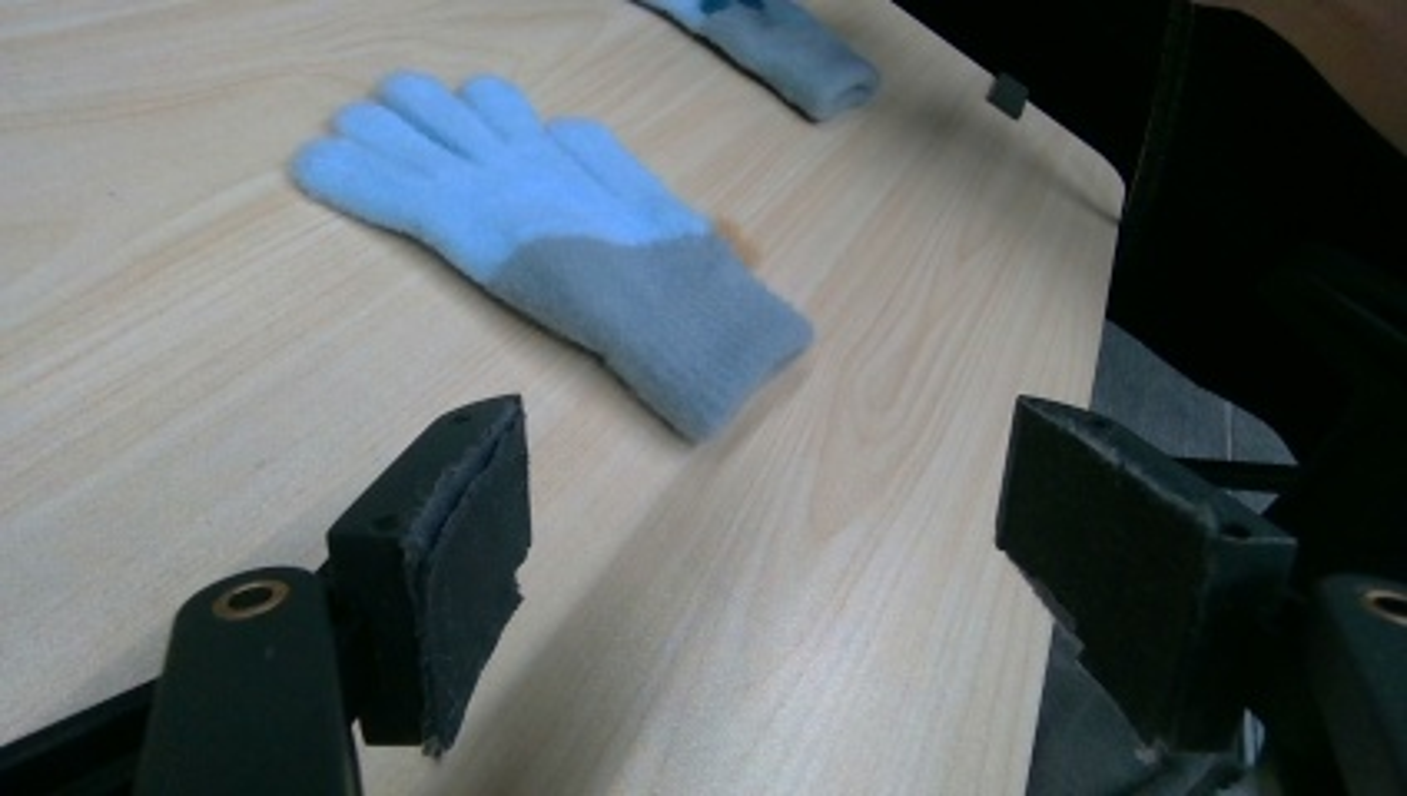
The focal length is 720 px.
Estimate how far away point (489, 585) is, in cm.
8.4
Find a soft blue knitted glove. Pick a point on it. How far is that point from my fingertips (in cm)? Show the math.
Where the fingertips would meet: at (765, 446), depth ≈ 11.4 cm
Soft blue knitted glove: at (525, 194), depth ≈ 19.1 cm
Ahead = object depth - fingertip depth = 19.1 - 11.4 = 7.7 cm
Right of the fingertips ≈ -5.7 cm
Down from the fingertips ≈ -6.2 cm
Straight-line distance = √(ahead² + right² + down²) = √(7.7² + (-5.7)² + (-6.2)²) = 11.4 cm
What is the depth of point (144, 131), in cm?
16.7
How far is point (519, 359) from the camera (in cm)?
17.2
